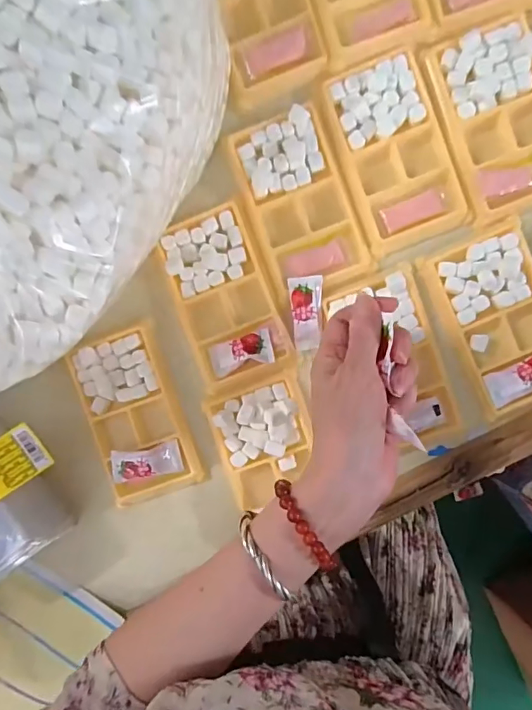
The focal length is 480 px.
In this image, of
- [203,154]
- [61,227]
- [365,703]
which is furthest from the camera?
[203,154]

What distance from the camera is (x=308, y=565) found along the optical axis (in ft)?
0.893

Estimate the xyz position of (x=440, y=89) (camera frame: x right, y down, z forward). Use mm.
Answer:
(128, -190, 371)

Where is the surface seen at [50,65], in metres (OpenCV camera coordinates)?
(-0.110, -0.146, 0.275)

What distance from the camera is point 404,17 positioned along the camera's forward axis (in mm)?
375

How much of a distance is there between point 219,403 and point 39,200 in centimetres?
17.9

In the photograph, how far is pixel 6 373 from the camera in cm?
30.0

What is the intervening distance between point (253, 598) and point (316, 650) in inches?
5.54

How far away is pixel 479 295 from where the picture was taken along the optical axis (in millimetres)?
358

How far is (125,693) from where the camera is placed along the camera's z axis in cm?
25.8

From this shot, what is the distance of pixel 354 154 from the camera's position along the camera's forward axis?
377 mm

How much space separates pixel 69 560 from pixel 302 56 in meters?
0.440

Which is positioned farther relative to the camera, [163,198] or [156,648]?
[163,198]

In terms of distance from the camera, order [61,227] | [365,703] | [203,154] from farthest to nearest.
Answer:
[203,154], [61,227], [365,703]

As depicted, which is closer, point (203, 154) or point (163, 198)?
point (163, 198)

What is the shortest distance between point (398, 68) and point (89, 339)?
306 mm

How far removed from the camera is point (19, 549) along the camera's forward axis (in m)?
0.361

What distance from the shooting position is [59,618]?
0.403 metres

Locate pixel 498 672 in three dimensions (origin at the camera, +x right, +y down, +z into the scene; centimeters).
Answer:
(51.3, 70.0, 95.9)

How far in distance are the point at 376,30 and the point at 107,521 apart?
0.429m

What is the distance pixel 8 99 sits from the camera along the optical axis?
0.270 metres

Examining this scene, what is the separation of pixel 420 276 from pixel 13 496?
351mm

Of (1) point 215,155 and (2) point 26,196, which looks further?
(1) point 215,155
